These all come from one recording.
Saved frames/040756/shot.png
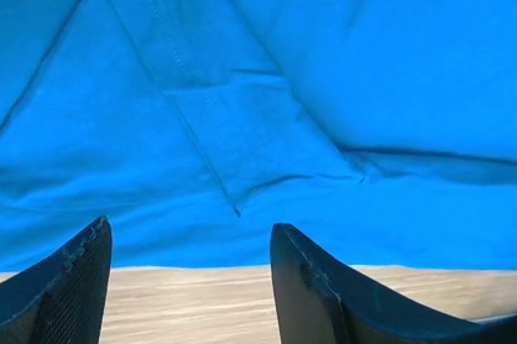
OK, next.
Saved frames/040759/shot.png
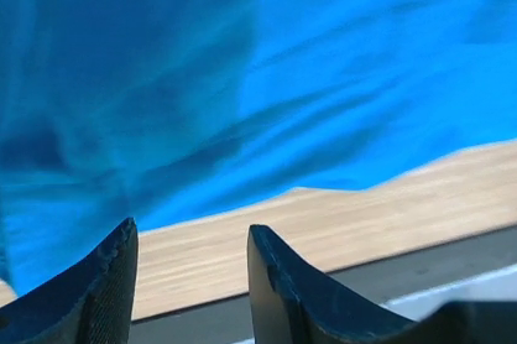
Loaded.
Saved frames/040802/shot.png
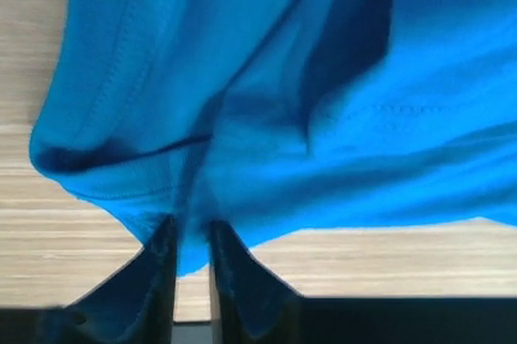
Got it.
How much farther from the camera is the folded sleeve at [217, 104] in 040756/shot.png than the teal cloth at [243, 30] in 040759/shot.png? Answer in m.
0.116 m
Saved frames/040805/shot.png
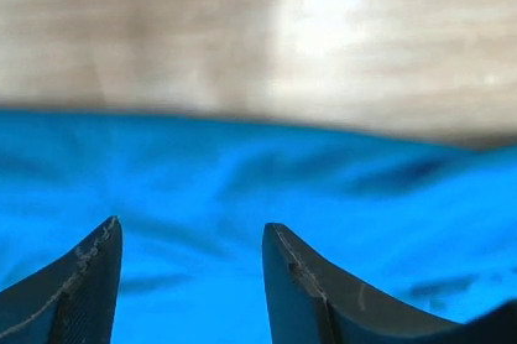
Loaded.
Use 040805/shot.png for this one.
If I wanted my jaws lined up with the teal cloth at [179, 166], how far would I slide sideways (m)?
left 0.006 m
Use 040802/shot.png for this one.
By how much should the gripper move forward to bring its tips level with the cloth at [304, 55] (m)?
0.013 m
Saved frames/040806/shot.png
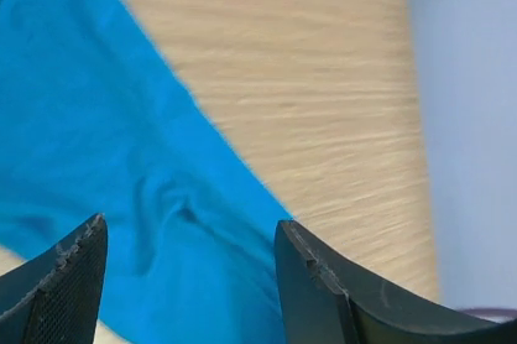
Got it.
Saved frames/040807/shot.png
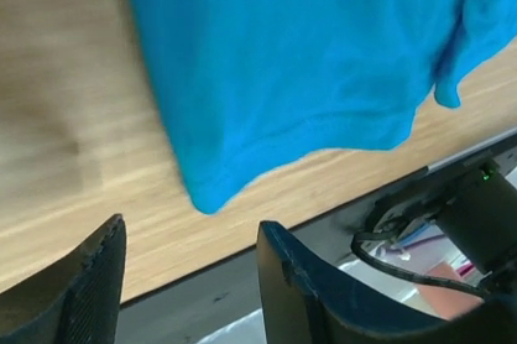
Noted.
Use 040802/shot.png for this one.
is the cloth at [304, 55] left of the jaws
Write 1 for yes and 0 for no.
0
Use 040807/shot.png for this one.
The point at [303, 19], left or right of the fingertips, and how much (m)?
right 0.033 m
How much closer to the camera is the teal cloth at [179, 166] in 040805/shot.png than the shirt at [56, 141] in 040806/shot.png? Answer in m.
0.177 m
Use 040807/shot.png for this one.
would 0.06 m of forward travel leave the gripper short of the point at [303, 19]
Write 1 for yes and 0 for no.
0
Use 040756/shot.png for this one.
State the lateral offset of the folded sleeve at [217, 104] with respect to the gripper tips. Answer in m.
right 0.010 m
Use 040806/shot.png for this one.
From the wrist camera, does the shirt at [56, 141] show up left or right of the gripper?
left
